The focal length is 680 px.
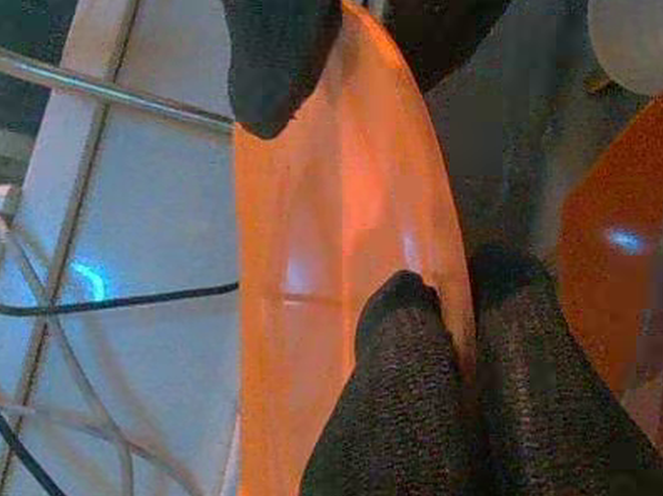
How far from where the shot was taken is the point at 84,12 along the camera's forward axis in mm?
555

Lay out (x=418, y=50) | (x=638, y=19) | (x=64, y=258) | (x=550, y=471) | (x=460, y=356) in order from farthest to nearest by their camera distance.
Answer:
(x=64, y=258) > (x=638, y=19) > (x=418, y=50) > (x=460, y=356) > (x=550, y=471)

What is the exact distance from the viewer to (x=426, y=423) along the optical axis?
0.07 meters

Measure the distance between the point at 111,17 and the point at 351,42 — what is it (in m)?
0.48

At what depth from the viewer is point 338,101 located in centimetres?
16.5

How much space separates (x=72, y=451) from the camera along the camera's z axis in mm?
527

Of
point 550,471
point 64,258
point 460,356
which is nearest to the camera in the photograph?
point 550,471

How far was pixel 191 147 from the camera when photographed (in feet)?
1.86

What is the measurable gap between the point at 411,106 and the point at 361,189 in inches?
1.90

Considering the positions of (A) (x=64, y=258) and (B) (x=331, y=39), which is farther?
(A) (x=64, y=258)

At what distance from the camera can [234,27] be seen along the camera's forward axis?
0.15m

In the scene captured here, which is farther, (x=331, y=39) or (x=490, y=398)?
(x=331, y=39)

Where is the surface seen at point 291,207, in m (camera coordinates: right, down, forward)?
(-0.012, -0.012, 0.214)

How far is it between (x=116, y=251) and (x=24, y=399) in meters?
0.13

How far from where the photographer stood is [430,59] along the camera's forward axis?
13.8 centimetres

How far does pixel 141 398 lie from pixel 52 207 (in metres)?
0.16

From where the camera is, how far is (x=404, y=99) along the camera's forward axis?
0.376ft

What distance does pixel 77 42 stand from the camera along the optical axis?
55.0 centimetres

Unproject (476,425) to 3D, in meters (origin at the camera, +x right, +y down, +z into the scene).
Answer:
(0.017, 0.020, 0.075)

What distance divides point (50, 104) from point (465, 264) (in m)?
0.52

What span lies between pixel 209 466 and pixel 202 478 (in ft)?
0.03

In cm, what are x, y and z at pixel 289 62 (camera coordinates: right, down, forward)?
(-0.9, -4.0, 14.6)

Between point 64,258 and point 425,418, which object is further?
point 64,258
